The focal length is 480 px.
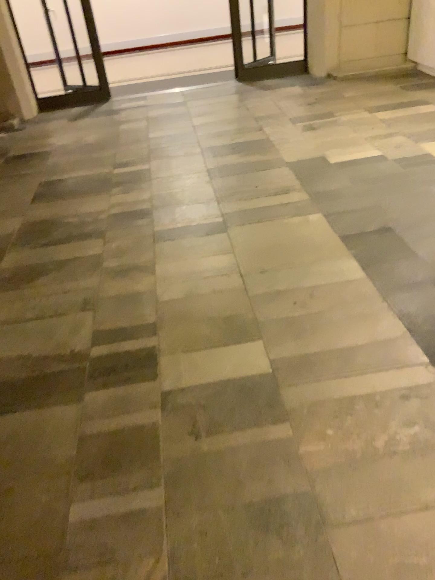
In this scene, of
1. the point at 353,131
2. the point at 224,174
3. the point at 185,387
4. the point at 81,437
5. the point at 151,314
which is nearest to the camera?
the point at 81,437

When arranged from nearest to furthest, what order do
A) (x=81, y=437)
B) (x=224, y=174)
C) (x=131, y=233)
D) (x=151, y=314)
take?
1. (x=81, y=437)
2. (x=151, y=314)
3. (x=131, y=233)
4. (x=224, y=174)

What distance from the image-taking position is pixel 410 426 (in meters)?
1.64

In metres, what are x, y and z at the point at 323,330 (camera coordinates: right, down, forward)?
(0.46, 0.20, 2.10)

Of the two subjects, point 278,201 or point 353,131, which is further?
point 353,131

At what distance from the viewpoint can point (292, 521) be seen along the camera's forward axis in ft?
4.64

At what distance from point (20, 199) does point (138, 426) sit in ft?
8.45

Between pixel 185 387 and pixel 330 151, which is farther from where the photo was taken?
pixel 330 151

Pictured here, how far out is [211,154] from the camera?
4055 mm

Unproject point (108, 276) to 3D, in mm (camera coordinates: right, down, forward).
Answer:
(-588, -40, 2646)

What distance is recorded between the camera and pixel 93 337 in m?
2.23

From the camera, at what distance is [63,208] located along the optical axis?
11.4 feet

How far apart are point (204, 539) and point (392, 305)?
1.30 metres

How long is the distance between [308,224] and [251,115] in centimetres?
240

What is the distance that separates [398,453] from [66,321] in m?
1.58

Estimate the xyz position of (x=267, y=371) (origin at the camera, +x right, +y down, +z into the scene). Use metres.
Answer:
(0.20, 0.35, 1.93)

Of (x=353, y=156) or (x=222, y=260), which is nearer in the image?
(x=222, y=260)

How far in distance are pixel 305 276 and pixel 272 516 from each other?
50.6 inches

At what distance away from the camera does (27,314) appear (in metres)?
2.44

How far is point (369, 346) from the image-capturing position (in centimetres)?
198

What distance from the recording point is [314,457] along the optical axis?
1.58 metres

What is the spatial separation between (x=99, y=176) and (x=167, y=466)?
284 cm

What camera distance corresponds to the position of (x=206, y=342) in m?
2.11
